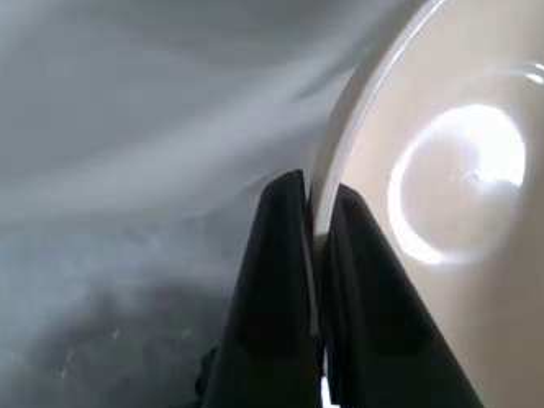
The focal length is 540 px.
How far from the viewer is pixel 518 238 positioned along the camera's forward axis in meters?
0.17

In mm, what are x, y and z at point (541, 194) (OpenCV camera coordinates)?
(86, -3, 170)

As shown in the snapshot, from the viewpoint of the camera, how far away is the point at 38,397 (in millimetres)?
669

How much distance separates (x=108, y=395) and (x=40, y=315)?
14.0 cm

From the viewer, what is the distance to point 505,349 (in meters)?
0.17

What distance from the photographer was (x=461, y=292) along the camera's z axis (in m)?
0.17

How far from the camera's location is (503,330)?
16.8cm

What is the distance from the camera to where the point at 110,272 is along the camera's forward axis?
2.393 feet

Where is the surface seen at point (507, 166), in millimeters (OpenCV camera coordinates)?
(73, -12, 167)

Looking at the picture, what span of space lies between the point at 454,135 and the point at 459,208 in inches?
0.93

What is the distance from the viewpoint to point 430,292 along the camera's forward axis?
0.17 m

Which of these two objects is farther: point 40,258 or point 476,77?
point 40,258

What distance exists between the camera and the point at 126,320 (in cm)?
72.9

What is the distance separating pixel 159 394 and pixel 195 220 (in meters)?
0.25

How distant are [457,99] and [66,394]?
0.68 meters

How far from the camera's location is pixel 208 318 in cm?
78.1

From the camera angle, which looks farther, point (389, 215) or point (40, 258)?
point (40, 258)

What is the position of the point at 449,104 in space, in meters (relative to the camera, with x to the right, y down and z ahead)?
(0.051, -0.029, 0.154)

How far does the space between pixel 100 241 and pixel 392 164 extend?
2.102ft

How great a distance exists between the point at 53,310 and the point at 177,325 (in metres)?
0.17

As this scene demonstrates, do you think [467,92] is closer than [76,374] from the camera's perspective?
Yes
